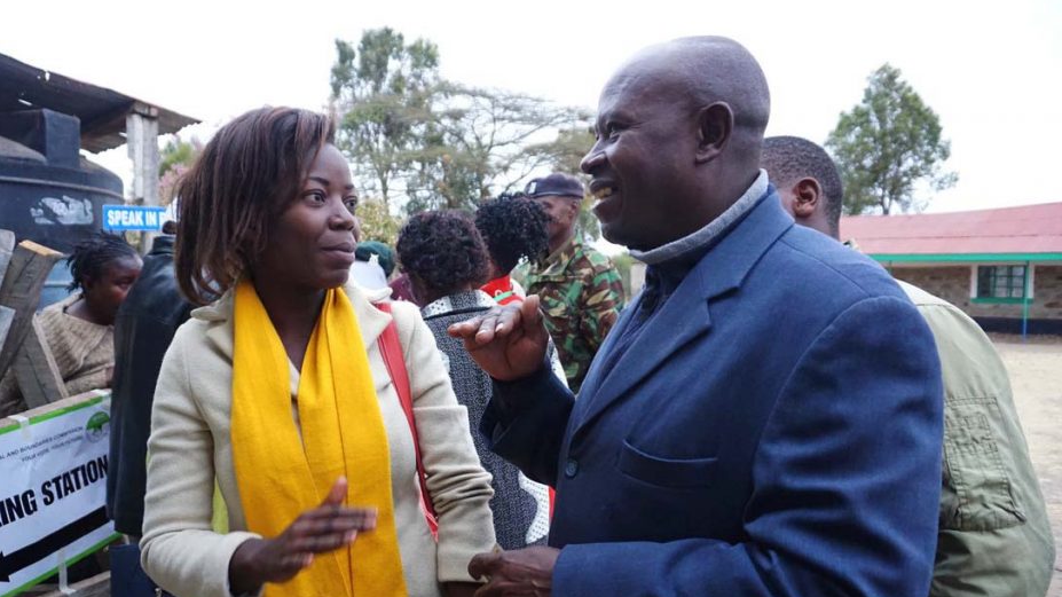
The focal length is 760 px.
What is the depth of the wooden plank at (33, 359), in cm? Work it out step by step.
Opposite edges: (32, 320), (68, 396)
Actual size ~ 36.0 cm
Apparent size = sqrt((68 - 32)**2 + (396 - 320)**2) = 84 px
Depth = focal length * actual size / apparent size = 760 * 36.0 / 84 = 325.7 cm
